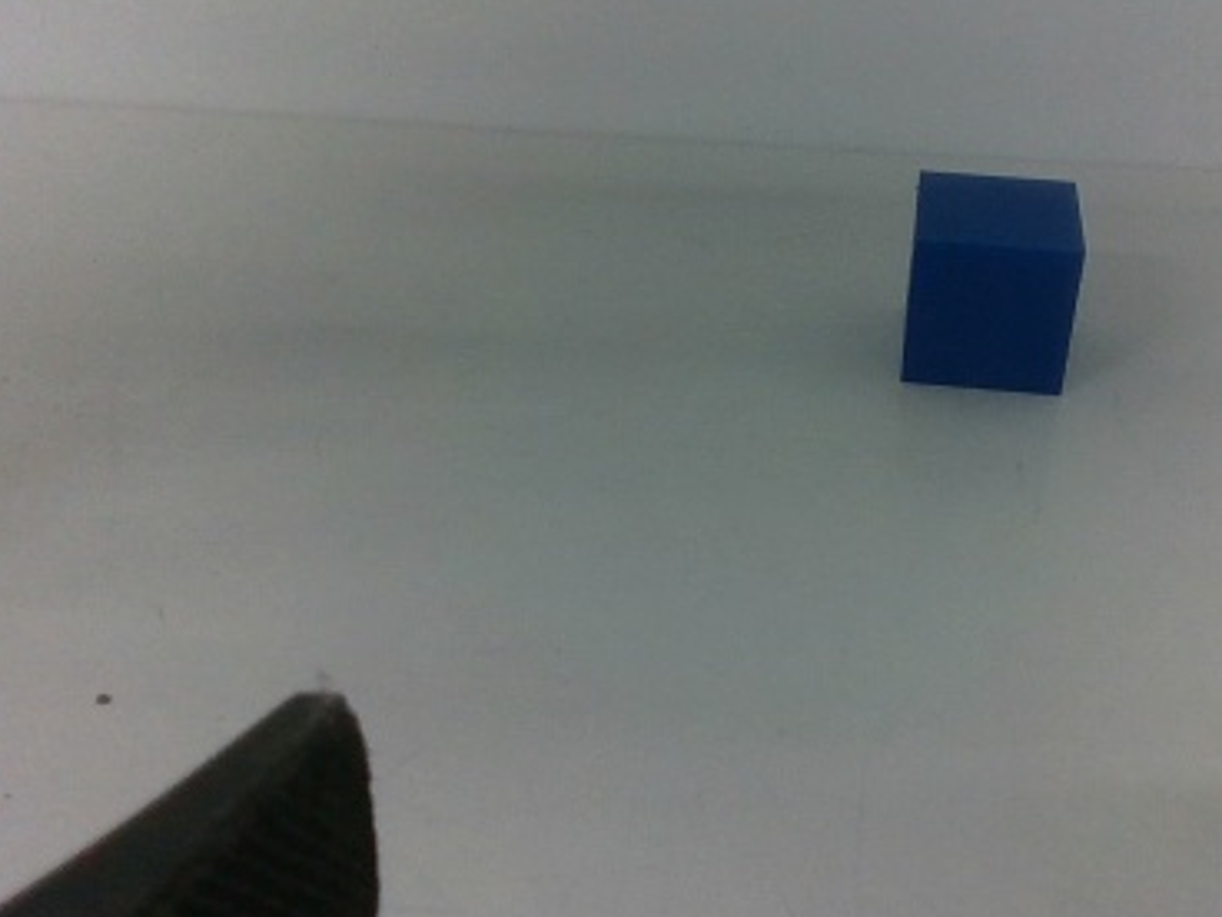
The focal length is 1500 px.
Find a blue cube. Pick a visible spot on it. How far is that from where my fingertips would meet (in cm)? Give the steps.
Where the fingertips would meet: at (834, 806), depth: about 11.9 cm
Blue cube: at (997, 227), depth: about 44.9 cm
Ahead = object depth - fingertip depth = 44.9 - 11.9 = 33.0 cm
Right of the fingertips: about 6.7 cm
Down from the fingertips: about -8.5 cm
Distance = sqrt(ahead^2 + right^2 + down^2) = sqrt(33.0^2 + 6.7^2 + (-8.5)^2) = 34.7 cm
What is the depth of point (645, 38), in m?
0.627
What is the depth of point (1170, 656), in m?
0.375
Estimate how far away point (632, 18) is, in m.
0.623
